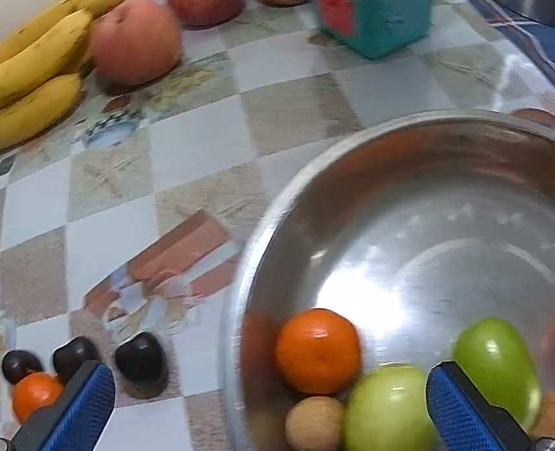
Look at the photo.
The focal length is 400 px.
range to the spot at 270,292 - 171 mm
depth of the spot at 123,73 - 266 mm
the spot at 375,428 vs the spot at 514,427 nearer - the spot at 514,427
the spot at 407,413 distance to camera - 126 mm
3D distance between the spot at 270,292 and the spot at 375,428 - 73 mm
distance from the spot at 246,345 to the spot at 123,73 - 221 mm
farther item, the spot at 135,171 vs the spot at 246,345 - the spot at 135,171
